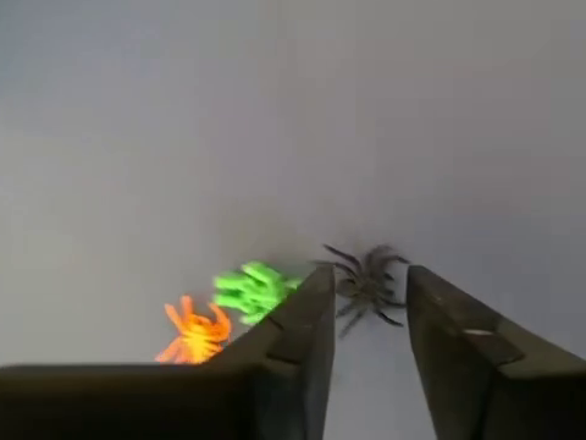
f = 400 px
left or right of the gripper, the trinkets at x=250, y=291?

Left

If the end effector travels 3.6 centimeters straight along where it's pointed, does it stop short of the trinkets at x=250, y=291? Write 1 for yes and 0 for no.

0

